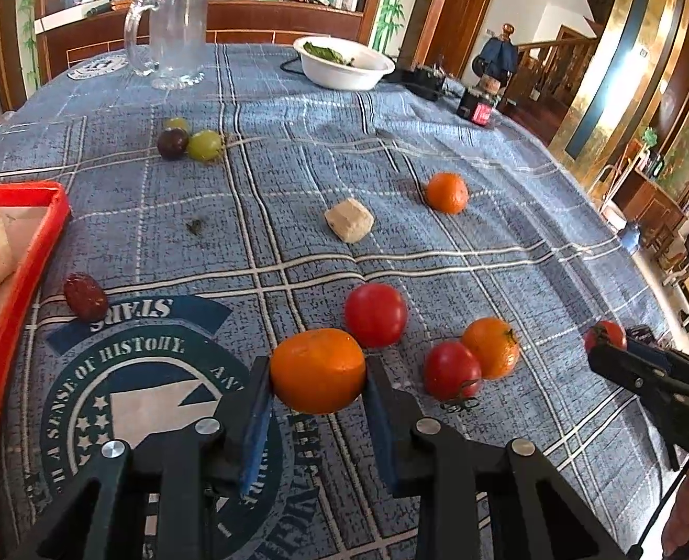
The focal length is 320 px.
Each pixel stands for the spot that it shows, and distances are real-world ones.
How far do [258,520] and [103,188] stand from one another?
242mm

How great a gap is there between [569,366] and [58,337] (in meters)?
0.329

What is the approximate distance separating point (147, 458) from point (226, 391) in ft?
0.233

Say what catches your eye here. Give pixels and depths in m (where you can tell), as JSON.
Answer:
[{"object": "glass pitcher", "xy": [174, 35]}, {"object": "dark red date", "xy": [86, 296], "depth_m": 0.124}, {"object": "orange mandarin", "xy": [318, 371], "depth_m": 0.101}, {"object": "red-rimmed tray", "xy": [27, 274]}]

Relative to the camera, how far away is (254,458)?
7.3 cm

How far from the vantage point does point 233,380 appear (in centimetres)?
13.7

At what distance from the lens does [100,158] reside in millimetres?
209

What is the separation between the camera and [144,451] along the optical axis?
2.52 inches

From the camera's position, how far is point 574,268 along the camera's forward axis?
0.274 metres

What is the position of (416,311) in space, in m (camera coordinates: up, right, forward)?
(-0.018, 0.043, 0.187)

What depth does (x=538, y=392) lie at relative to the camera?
172mm

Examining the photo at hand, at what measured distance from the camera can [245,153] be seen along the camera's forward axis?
0.250 m

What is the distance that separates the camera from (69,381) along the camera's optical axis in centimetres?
10.7

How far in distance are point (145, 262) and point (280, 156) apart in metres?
0.148

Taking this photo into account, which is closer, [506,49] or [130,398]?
[130,398]

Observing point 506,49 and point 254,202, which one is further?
point 506,49

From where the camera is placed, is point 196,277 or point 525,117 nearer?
point 196,277

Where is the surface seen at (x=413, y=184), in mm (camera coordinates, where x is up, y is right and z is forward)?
(85, 63, 277)
